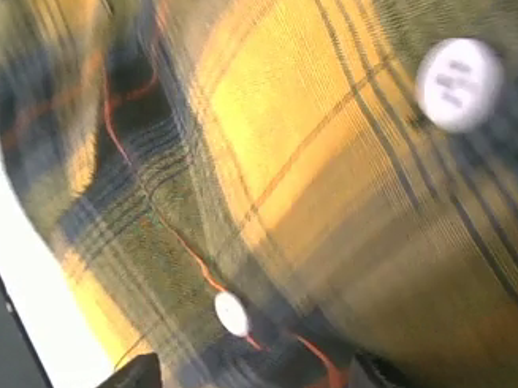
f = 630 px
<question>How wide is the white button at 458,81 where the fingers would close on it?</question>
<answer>about 0.6 in</answer>
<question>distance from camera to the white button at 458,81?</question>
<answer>about 4.3 in</answer>
